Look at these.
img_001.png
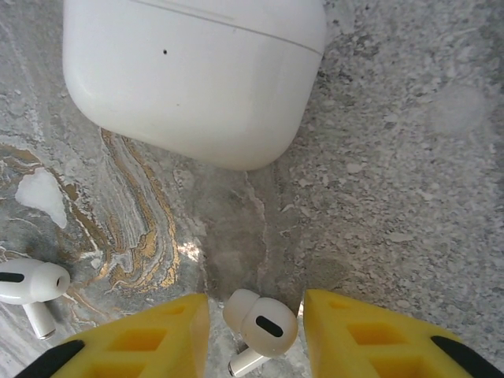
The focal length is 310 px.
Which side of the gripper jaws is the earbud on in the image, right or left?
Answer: left
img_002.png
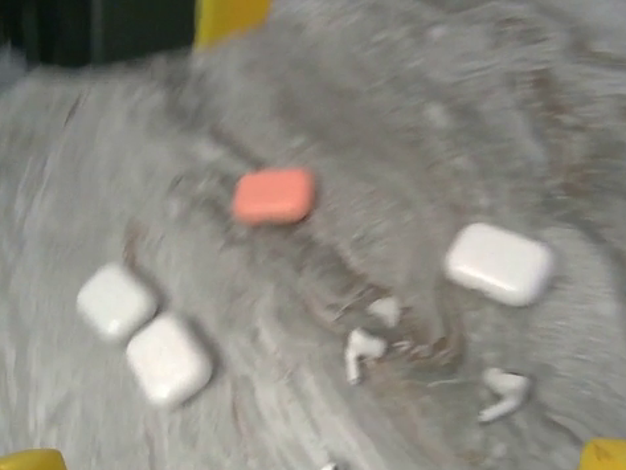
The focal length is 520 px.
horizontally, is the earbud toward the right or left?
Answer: right
